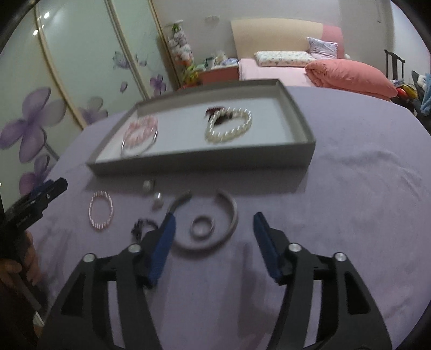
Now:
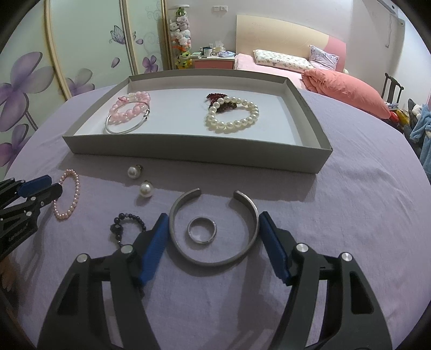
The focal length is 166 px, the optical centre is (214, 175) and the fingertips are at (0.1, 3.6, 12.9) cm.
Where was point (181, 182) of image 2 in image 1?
[187, 189]
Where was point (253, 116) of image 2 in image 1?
[247, 123]
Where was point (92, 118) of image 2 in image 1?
[109, 144]
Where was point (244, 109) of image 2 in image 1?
[239, 118]
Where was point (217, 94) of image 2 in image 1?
[214, 108]
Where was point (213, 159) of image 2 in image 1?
[210, 167]
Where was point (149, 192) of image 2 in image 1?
[161, 200]
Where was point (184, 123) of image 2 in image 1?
[187, 140]
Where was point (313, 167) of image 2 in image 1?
[302, 160]
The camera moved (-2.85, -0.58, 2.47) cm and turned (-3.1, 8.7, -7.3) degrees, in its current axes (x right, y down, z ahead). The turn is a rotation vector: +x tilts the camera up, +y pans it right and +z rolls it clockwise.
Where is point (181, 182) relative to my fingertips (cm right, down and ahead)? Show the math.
Same point in image 1: (187, 189)
Lens distortion: small
Without the rotation = (187, 189) rotated by (3.1, -8.7, 7.3) degrees = (159, 175)
Parallax in x = 159 - 181 = -22 px
Pixels from centre = 159 - 214 = -55 px
Depth = (focal length * move right - pixels from centre * move ahead) / parallax = (166 * (-2.85) - (-55) * 2.47) / (-22) = (-473.1 - (-135.85)) / (-22) = -337.25 / (-22) = 15.3 cm
Right of the camera: about -3.2 cm
Down from the camera: about 0.7 cm
From the fingertips = (right, down, depth) - fingertips = (-3.2, 0.7, 15.3) - (0.1, 3.6, 12.9) = (-3.3, -2.9, 2.4) cm
Between the fingers? no
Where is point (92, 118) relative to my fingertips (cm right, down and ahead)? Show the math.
Same point in image 1: (109, 144)
Lens distortion: too large to triangulate
Depth by eye: about 20.7 cm
Right of the camera: about -20.2 cm
Down from the camera: about -9.5 cm
From the fingertips = (right, down, depth) - fingertips = (-20.2, -9.5, 20.7) - (0.1, 3.6, 12.9) = (-20.3, -13.1, 7.8) cm
Between the fingers? no
